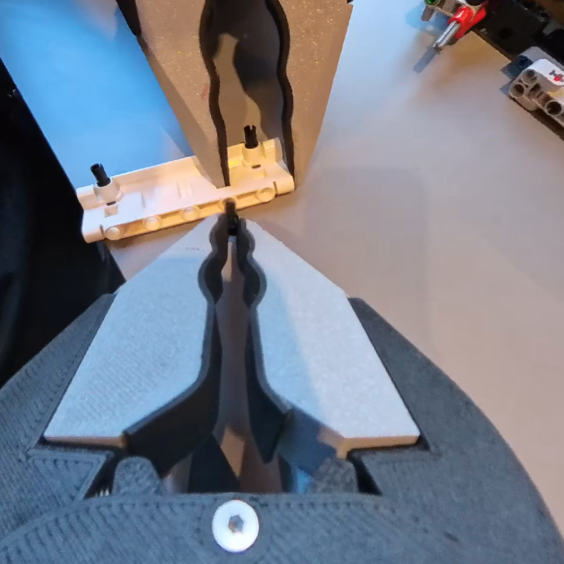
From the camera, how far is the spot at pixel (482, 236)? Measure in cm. That's 16.9 cm.
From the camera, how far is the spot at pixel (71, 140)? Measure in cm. That's 16.6 cm.
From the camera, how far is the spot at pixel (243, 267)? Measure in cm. That's 12.3 cm.
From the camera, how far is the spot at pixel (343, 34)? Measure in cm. That's 13.0 cm.
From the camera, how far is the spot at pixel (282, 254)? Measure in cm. That's 11.3 cm.
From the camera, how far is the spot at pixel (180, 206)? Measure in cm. That's 15.2 cm.
